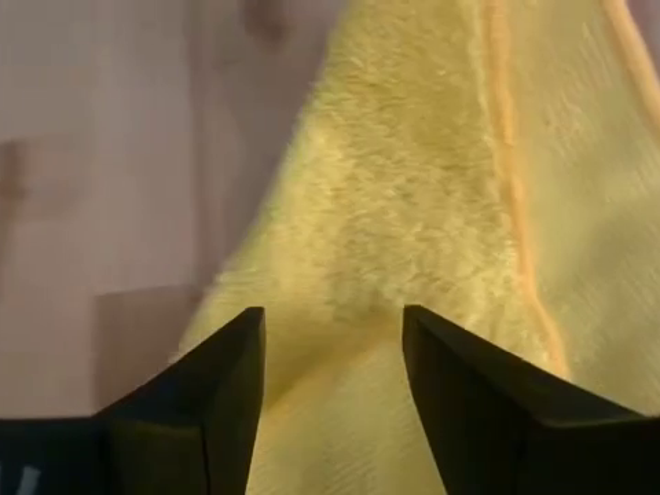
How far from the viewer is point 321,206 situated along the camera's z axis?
0.481 feet

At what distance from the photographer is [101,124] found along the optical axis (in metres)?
0.165

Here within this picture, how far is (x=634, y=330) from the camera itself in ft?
0.437

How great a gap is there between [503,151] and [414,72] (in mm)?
39

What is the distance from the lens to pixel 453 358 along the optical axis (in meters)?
0.081

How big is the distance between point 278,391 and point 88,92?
13.6 centimetres

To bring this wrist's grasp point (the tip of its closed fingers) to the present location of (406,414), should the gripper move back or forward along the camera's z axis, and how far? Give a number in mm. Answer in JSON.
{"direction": "forward", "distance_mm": 23}

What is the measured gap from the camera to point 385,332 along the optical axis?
13.8cm

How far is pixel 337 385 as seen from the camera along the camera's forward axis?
0.135 meters

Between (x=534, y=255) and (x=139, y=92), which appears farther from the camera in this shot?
(x=139, y=92)

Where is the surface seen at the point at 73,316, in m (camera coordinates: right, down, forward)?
(-0.092, 0.025, 0.152)

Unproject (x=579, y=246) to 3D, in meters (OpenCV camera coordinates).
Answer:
(0.075, 0.000, 0.140)

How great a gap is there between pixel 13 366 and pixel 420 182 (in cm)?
15.7

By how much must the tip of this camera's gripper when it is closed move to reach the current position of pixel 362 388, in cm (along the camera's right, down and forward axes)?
(0.8, 2.3, 2.5)

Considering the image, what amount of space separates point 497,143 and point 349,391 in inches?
3.55

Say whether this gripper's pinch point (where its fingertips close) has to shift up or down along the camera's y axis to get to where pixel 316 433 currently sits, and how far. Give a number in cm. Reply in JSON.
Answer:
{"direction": "down", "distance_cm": 3.7}

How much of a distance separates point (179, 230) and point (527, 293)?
11.5cm

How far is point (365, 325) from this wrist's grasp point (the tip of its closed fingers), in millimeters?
30

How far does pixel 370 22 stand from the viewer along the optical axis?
157mm

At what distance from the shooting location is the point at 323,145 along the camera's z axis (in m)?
0.150

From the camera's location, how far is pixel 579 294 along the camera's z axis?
0.450 feet

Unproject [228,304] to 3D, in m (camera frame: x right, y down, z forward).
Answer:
(-0.034, 0.019, 0.146)

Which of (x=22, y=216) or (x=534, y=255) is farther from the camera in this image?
(x=22, y=216)

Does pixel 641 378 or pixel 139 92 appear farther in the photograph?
pixel 139 92

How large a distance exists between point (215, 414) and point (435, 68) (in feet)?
0.433
